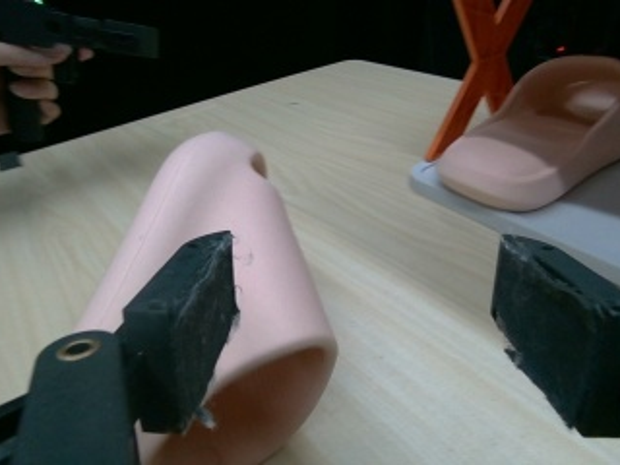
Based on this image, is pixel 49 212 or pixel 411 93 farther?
pixel 411 93

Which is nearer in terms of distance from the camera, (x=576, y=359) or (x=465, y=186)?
(x=576, y=359)

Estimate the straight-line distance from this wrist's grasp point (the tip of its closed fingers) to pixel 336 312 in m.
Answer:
0.138

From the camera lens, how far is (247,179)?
0.599 feet

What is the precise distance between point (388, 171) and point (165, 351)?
1.096 ft

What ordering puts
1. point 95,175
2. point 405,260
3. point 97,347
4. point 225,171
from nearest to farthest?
point 97,347, point 225,171, point 405,260, point 95,175

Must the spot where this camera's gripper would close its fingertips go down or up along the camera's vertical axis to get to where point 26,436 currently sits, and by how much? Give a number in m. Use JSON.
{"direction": "down", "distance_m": 0.017}

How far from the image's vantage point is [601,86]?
333mm

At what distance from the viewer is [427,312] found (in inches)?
9.37

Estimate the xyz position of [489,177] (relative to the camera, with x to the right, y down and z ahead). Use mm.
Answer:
(125, -38, 287)

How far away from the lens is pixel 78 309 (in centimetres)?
26.5

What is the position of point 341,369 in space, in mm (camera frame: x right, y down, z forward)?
(16, 69, 212)

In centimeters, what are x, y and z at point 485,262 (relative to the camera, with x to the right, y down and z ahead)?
(11.4, 1.9, 26.9)

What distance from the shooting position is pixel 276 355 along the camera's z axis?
0.131 m

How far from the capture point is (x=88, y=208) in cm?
36.7

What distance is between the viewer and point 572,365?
7.0cm

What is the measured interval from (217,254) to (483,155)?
26.6 cm

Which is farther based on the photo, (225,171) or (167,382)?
(225,171)

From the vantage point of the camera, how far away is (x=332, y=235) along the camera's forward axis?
30.6 centimetres

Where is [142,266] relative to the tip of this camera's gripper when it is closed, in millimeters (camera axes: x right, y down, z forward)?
(-70, 5, 32)

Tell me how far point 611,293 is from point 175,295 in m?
0.073

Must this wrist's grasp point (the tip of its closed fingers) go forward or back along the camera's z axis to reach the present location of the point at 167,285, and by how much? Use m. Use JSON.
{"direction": "back", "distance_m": 0.037}

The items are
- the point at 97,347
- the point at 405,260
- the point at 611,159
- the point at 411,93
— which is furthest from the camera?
the point at 411,93

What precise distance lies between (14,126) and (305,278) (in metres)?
0.329

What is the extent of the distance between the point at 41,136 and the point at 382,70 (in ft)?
1.582

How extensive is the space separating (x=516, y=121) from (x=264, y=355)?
0.323 m

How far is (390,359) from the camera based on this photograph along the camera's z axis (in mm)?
214
